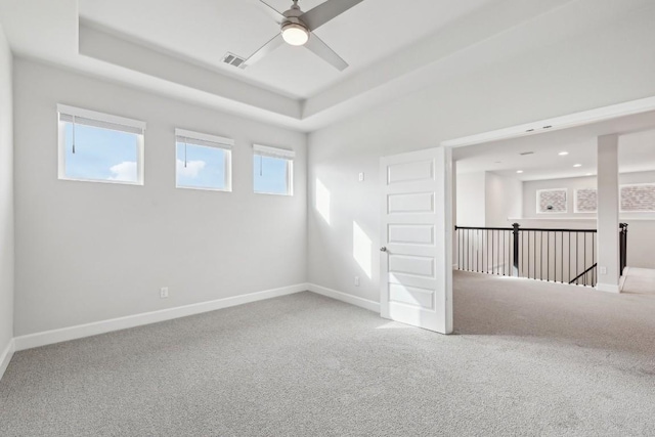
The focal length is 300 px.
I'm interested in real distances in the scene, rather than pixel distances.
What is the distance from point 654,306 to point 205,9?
21.9ft

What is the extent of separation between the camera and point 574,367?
2.59 m

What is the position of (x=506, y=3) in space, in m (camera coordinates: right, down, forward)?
(1.48, -1.78, 2.51)

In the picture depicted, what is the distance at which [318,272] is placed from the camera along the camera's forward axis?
5.25m

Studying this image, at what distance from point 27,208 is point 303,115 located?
3.46 meters

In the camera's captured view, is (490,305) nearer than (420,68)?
No

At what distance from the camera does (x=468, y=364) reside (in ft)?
8.76

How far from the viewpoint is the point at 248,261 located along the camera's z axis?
4.70 metres

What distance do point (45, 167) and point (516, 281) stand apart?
747 centimetres

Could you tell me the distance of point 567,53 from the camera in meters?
2.63

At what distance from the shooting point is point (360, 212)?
14.7ft

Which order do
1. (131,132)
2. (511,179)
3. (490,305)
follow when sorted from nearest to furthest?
(131,132), (490,305), (511,179)

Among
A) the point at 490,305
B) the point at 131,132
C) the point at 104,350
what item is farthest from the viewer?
the point at 490,305

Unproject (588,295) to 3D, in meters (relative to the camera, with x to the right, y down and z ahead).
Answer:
(4.23, 1.24, 4.90)

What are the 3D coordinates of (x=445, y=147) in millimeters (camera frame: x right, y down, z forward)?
(1359, -812, 3486)

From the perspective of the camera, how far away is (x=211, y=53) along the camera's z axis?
3.36 meters

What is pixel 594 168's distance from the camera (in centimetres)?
871

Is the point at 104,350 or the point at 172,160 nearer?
the point at 104,350

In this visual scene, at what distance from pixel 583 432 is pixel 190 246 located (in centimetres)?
421

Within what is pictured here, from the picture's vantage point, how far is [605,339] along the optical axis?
10.5ft

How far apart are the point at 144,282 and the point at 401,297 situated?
320cm

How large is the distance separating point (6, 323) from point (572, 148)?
9.14 meters

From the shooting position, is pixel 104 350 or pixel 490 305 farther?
pixel 490 305
